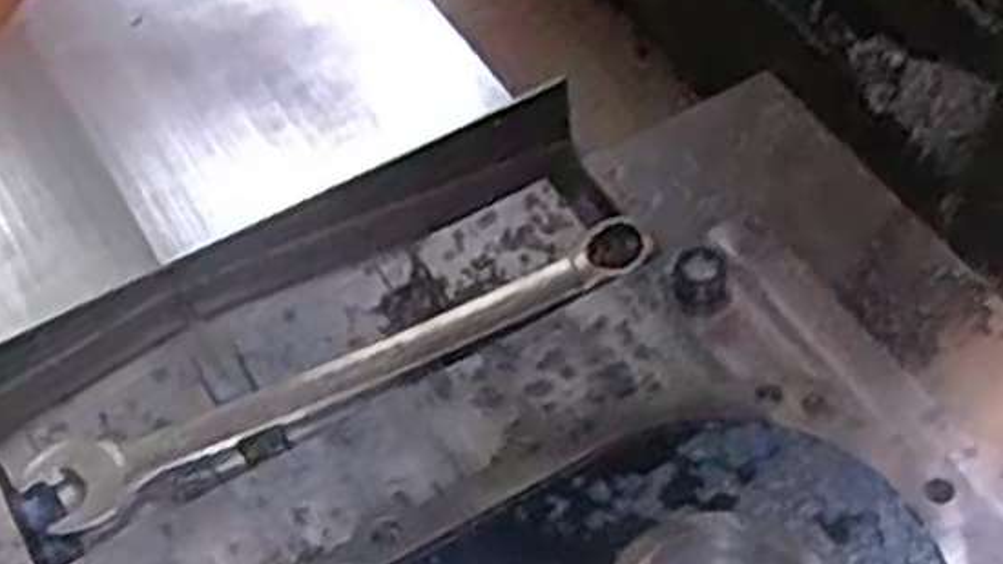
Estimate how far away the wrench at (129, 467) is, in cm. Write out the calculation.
Opposite edges: (27, 508), (647, 254)
Actual size across the view ≈ 31.0 cm
Size in pixels = √((647 − 27)² + (508 − 254)²) = 670 px
Focal length ≈ 1300 px
Distance = focal length × actual size ÷ size in pixels = 1300 × 31.0 ÷ 670 = 60.1 cm
